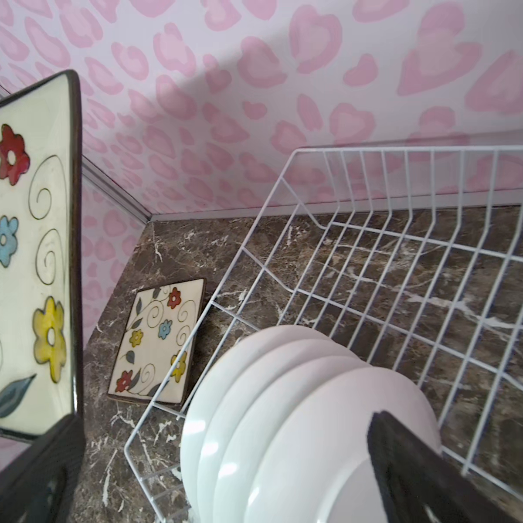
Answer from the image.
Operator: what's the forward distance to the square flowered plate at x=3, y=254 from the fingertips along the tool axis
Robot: 13.2cm
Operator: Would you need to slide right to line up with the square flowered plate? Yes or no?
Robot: No
